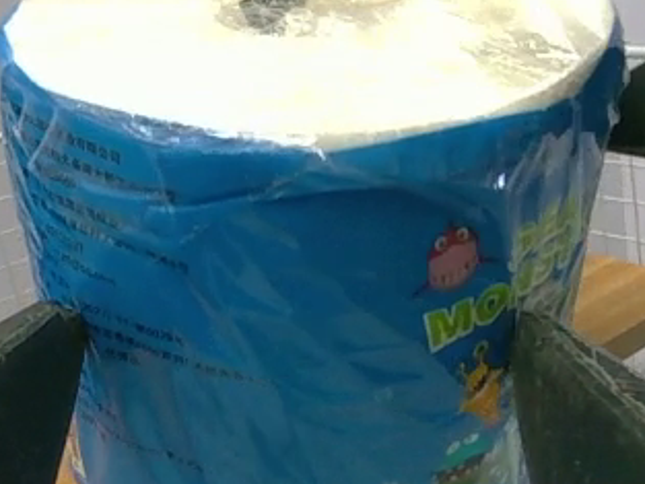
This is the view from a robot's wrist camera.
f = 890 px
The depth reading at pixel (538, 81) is one hundred twenty-eight millimetres.
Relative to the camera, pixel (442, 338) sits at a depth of one hundred thirty-five millimetres.
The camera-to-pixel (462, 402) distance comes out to one hundred forty-three millimetres.
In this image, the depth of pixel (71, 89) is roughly one hundred twenty-six millimetres.
